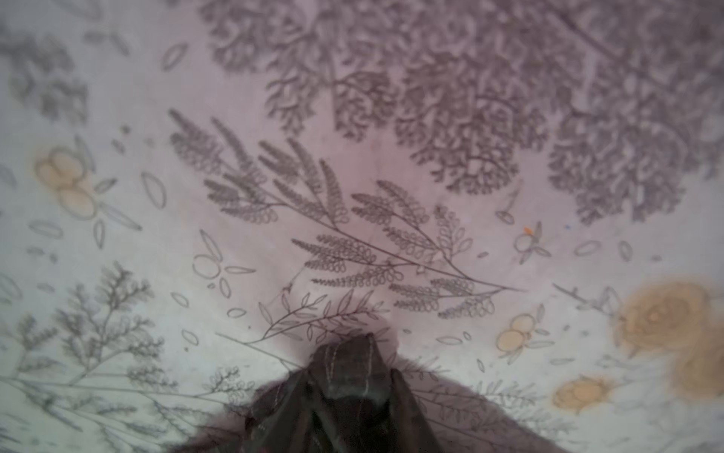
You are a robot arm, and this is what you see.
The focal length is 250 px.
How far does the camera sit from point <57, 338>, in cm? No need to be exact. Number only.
9
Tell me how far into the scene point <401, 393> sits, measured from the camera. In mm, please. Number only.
79
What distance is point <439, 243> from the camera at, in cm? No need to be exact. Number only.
7
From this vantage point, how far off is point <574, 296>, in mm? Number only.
80
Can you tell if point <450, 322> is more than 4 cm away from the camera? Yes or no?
yes
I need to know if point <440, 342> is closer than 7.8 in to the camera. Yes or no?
yes
